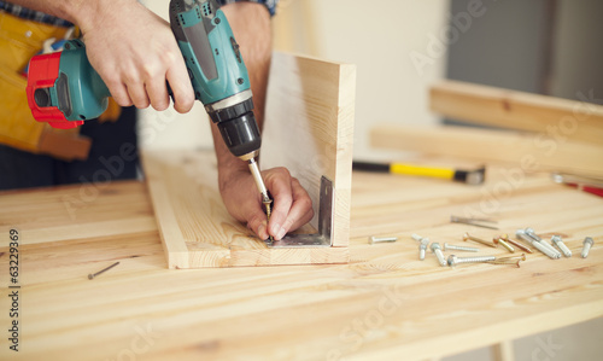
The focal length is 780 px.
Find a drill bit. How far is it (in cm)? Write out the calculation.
Pixel: (262, 191)
Endpoints: (252, 157), (271, 243)
Apparent size = sqrt((271 - 252)^2 + (243 - 157)^2) = 88 px
Physical size ≈ 9.7 cm
Distance = focal length * physical size / apparent size = 780 * 9.7 / 88 = 86.0 cm
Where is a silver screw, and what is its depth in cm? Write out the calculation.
Pixel: (468, 260)
Endpoints: (448, 262), (495, 258)
Apparent size = sqrt((495 - 448)^2 + (262 - 258)^2) = 47 px
Physical size ≈ 4.9 cm
Distance = focal length * physical size / apparent size = 780 * 4.9 / 47 = 81.3 cm
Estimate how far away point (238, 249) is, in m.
0.82
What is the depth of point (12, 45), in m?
1.01
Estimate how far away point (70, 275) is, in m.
0.80
